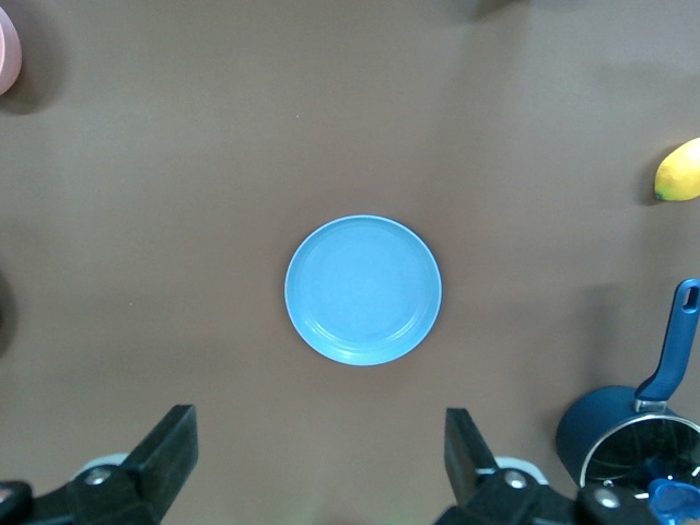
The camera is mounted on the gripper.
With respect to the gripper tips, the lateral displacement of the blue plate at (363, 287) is three centimetres to the right.
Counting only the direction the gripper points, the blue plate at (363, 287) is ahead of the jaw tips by thirty-nine centimetres.
